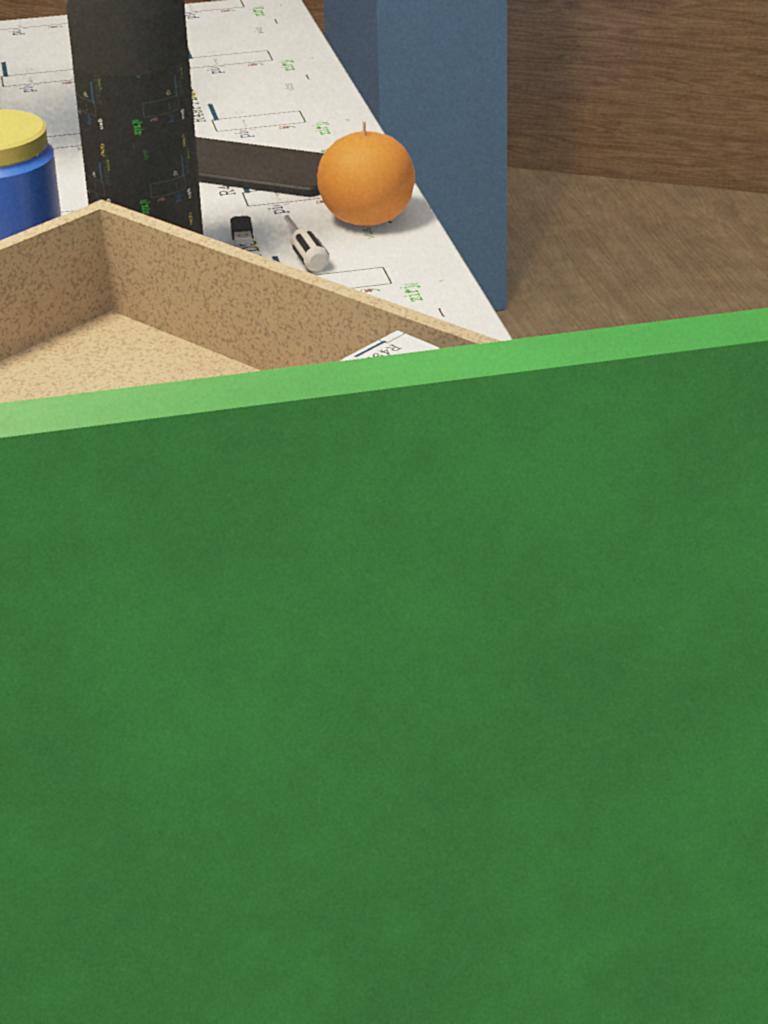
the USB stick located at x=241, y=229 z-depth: 1.43 m
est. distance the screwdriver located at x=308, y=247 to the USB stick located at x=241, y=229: 0.08 m
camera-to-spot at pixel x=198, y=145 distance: 1.57 m
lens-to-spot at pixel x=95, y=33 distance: 1.27 m
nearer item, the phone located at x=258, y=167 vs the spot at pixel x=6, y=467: The spot at pixel x=6, y=467
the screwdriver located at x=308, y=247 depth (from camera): 1.37 m
